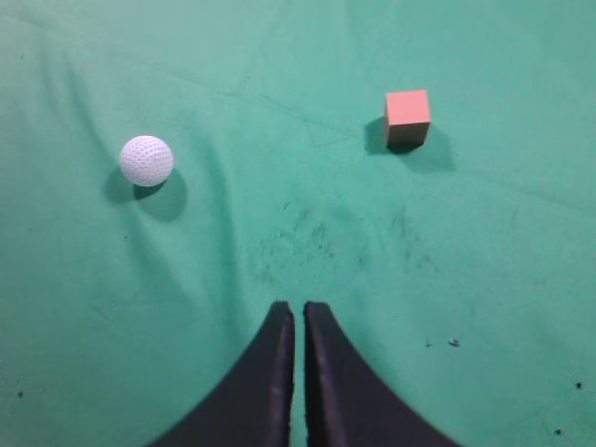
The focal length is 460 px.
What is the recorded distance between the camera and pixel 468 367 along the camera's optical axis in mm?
301

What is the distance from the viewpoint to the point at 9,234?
1.238ft

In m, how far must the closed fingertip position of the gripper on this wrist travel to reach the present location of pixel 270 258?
0.225

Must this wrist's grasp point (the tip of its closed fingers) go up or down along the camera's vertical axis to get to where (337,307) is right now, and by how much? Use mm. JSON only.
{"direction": "down", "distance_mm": 46}

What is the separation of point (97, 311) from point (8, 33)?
33.4 cm

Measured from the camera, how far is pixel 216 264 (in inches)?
13.65

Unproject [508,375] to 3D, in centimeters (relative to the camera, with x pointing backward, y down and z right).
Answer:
(-29.7, 10.9, 13.4)

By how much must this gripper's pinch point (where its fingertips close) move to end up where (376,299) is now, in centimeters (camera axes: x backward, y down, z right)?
(-20.3, 4.0, 5.6)

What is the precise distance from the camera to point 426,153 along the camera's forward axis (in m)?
0.370

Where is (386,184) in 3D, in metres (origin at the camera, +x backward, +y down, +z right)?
(-0.362, -0.017, 0.069)

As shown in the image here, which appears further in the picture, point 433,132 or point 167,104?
point 167,104

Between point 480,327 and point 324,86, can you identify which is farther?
point 324,86

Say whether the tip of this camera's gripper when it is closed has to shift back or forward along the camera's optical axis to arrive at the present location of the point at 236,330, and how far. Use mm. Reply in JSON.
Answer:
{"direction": "forward", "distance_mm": 203}

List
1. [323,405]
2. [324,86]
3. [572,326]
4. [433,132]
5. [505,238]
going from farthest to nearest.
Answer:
[324,86] → [433,132] → [505,238] → [572,326] → [323,405]

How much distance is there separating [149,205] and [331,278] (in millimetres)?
161

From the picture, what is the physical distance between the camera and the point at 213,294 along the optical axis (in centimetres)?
33.7

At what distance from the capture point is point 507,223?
13.34 inches

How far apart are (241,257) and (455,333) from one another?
161 mm

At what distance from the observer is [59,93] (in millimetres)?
438

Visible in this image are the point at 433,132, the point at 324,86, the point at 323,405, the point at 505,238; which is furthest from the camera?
the point at 324,86

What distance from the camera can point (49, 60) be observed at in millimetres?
458

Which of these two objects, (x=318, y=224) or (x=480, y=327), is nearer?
(x=480, y=327)

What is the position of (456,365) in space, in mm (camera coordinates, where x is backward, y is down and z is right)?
(-302, 104, 103)

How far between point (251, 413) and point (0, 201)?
0.408 m

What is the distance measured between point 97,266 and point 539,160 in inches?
13.89

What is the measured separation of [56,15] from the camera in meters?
0.487

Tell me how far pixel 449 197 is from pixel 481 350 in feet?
0.370
